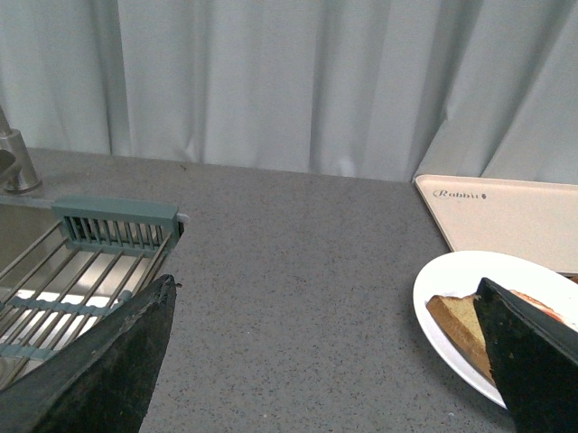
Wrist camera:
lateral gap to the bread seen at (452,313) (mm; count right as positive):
159
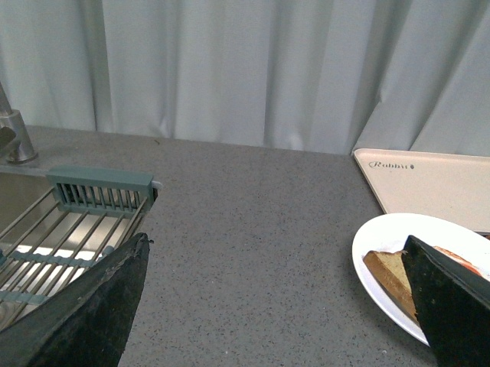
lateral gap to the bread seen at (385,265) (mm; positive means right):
161
